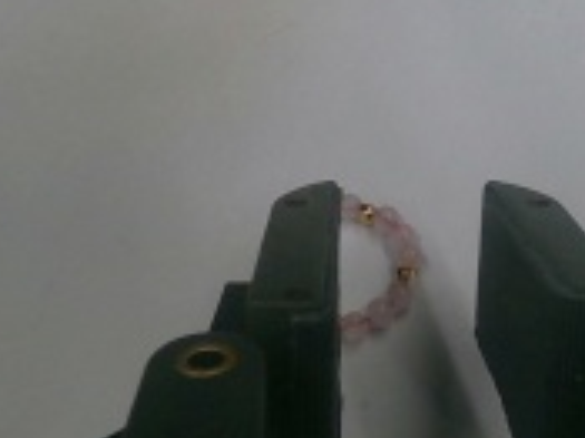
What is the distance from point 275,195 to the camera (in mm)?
138

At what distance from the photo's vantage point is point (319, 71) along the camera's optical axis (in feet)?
0.506

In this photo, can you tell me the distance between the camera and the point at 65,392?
4.85 inches

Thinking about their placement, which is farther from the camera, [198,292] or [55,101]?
[55,101]

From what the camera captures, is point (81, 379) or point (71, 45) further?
point (71, 45)

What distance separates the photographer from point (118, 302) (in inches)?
5.16

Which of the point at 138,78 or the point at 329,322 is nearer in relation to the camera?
the point at 329,322

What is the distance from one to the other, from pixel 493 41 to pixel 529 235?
8.4cm

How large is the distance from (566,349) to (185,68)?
0.115 meters

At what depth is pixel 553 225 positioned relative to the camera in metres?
0.081

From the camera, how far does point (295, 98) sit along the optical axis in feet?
0.496

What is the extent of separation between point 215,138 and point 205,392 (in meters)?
0.092

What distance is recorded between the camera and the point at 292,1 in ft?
0.552

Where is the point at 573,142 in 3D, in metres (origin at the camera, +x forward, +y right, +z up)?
(0.134, 0.053, 0.014)

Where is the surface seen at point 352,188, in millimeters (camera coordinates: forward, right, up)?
(136, 11, 6)

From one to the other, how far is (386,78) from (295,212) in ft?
0.226

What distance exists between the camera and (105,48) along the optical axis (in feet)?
0.557
